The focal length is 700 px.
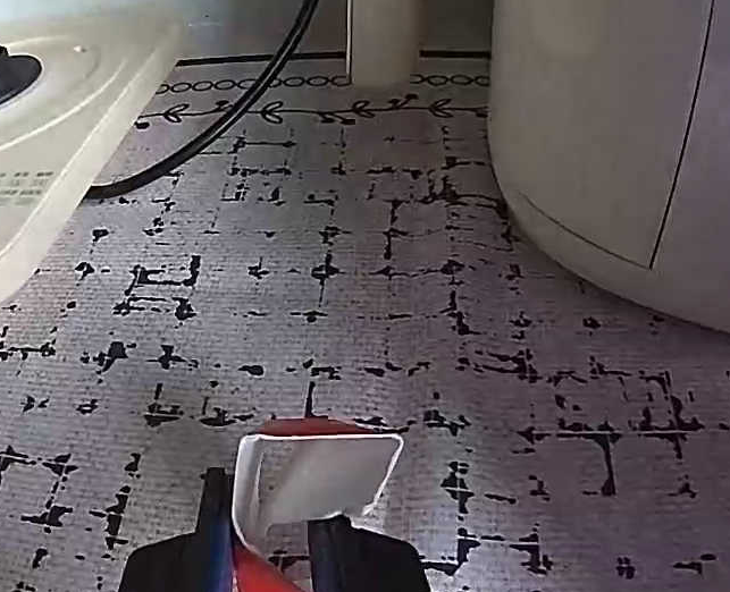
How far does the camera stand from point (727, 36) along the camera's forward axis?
141 mm

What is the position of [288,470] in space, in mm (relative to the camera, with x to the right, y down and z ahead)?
(-14, 33, 130)

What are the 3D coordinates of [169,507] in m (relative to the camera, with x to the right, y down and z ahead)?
(-0.051, 0.057, 0.175)

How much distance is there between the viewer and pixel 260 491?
126mm

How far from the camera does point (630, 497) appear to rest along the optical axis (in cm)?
17.3

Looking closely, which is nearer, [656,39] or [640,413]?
[656,39]

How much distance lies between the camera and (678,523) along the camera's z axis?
0.17 meters

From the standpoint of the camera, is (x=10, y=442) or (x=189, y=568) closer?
(x=189, y=568)

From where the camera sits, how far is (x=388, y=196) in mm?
267

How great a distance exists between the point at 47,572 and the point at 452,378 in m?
0.12

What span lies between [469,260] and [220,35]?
21.2 cm

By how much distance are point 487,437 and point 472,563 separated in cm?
3.8

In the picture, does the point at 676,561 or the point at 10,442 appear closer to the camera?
the point at 676,561

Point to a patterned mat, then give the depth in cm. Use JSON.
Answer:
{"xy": [152, 345], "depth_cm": 21.6}

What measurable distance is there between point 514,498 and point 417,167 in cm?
14.9

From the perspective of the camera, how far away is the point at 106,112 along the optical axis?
0.27 metres

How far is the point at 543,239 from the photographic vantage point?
8.78 inches

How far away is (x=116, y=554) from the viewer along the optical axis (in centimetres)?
16.4
